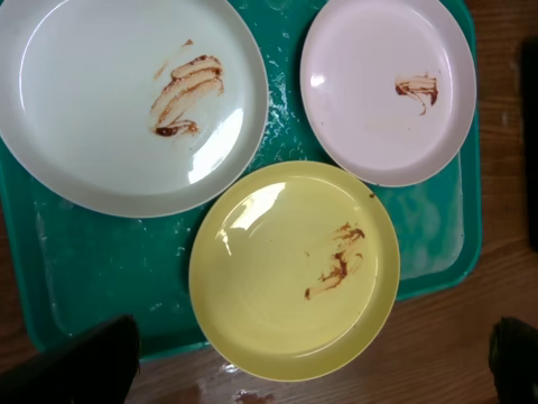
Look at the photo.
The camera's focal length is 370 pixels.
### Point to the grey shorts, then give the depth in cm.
not in the image

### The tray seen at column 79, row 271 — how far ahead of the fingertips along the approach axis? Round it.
15 cm

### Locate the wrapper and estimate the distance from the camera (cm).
not visible

